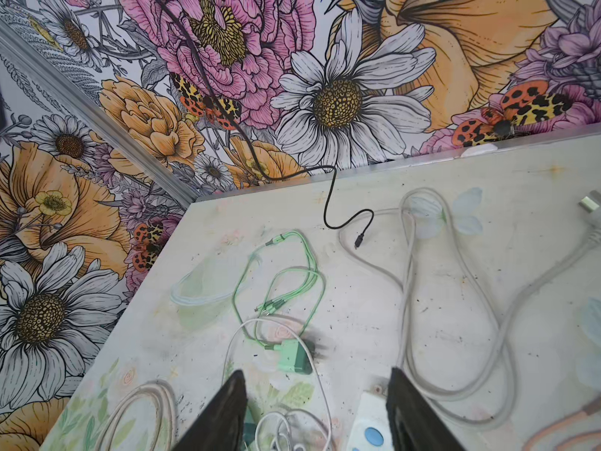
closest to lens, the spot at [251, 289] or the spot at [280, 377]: spot at [280, 377]
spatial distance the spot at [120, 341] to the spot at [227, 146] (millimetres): 521
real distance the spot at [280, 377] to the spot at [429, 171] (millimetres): 401
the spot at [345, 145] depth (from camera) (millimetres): 541
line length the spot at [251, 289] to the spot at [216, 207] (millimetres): 353
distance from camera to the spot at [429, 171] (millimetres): 438
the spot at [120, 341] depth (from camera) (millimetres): 637
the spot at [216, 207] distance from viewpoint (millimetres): 772
